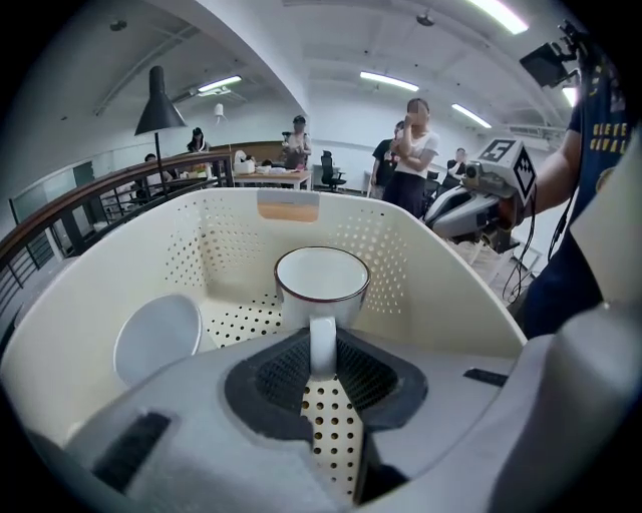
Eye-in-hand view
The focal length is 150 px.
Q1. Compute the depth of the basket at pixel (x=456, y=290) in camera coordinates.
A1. Its depth is about 0.069 m.

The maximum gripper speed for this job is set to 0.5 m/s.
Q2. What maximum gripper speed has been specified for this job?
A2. The specified maximum gripper speed is 0.5 m/s.

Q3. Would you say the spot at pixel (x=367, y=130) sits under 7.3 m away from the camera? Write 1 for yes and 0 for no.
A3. 1

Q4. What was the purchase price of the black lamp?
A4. The photo cannot show that.

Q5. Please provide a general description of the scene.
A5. A gripper is positioned at a mug with a dark rim, over a large perforated basket that also contains a pale grey round item. Behind it is a bright indoor room with ceiling lights, a railing, a black lamp and several people. At the right, a person holds a device bearing a black-and-white square marker.

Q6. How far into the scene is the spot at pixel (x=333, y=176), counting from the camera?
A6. Approximately 3.942 m.

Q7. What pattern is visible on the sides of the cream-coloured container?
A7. The sides bear groups of small round perforations.

